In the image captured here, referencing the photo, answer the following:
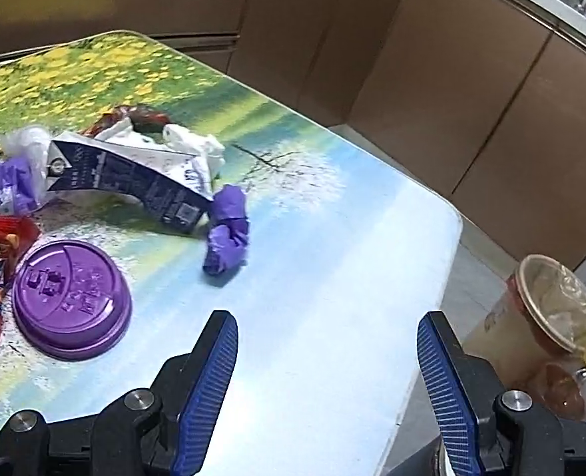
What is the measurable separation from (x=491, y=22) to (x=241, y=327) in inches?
43.42

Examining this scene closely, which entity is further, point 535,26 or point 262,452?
point 535,26

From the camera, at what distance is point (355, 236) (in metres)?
0.38

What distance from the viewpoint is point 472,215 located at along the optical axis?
1.20 meters

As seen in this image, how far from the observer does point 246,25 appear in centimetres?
78.8

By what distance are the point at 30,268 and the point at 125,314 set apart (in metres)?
0.07

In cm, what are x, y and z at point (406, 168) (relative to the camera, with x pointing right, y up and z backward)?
(37.4, 22.8, -131.1)

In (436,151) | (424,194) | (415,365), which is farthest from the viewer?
(436,151)

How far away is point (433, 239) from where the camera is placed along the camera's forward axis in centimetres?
41.7

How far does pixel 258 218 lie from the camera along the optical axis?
0.36 metres

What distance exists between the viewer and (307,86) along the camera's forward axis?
1.10 meters

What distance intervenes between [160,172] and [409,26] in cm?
111.6

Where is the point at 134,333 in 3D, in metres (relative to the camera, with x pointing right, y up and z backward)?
(-0.103, -0.062, -0.248)

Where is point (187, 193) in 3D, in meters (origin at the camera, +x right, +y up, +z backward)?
(-0.079, 0.032, -0.298)

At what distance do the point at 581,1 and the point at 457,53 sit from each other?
624 millimetres

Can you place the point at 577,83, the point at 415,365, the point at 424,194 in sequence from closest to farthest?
the point at 415,365, the point at 424,194, the point at 577,83

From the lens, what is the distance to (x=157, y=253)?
298mm

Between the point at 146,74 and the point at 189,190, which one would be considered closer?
the point at 189,190

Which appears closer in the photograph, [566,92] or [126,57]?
[126,57]

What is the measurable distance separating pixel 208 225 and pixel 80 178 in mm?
111

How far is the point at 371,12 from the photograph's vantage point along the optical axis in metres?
1.04

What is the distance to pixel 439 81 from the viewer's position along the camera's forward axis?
3.665 ft

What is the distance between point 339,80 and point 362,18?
0.702 ft
